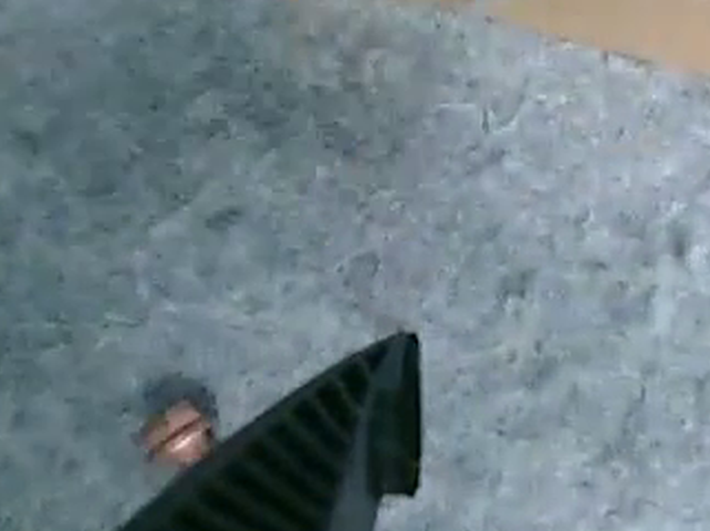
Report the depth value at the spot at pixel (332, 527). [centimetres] 10.0 centimetres
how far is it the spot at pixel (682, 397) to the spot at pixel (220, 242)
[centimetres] 13.6 centimetres
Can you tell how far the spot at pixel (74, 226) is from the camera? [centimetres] 29.3 centimetres
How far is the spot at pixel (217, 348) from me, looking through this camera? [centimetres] 28.3 centimetres
